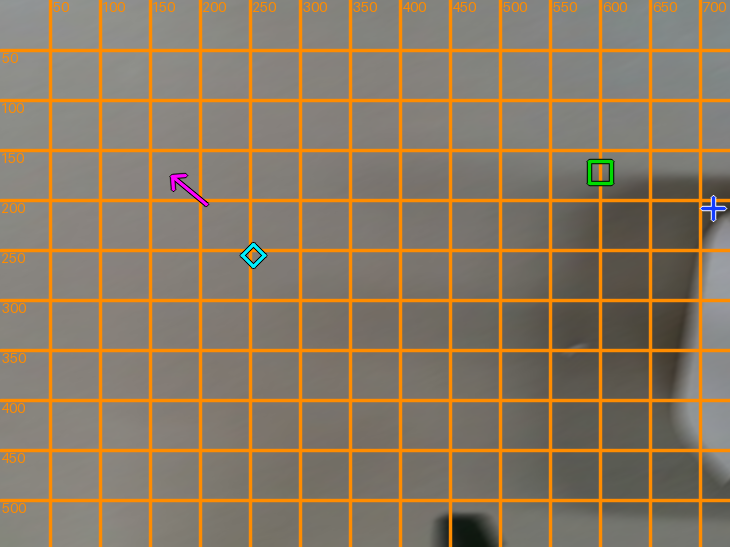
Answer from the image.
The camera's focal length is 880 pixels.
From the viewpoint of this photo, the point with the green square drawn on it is 632 mm away.
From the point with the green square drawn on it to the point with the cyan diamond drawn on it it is 248 mm.
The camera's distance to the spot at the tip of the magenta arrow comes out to 591 mm.
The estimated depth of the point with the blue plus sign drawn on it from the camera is 650 mm.
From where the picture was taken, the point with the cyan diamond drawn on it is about 613 mm away.
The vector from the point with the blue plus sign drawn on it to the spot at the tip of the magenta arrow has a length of 379 mm.
